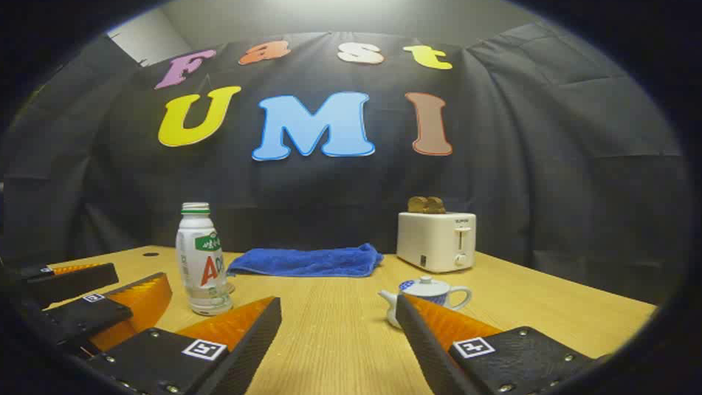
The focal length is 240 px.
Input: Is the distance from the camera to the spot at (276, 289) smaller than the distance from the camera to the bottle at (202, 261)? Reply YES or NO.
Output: NO
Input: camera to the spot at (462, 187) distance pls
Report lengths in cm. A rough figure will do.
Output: ~75 centimetres
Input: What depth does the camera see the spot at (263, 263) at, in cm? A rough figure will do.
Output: ~48 centimetres
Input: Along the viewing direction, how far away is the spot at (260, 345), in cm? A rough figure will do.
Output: ~9 centimetres
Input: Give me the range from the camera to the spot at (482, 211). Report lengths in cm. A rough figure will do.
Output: ~73 centimetres
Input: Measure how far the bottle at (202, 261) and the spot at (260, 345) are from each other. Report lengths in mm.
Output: ~200 millimetres
